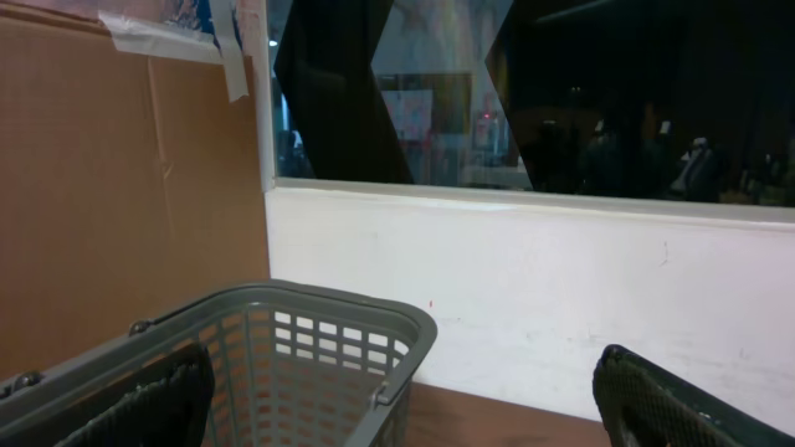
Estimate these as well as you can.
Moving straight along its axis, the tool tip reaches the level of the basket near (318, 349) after 0.320 m.
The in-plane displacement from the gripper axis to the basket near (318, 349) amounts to 0.104 m to the left and 0.298 m down.
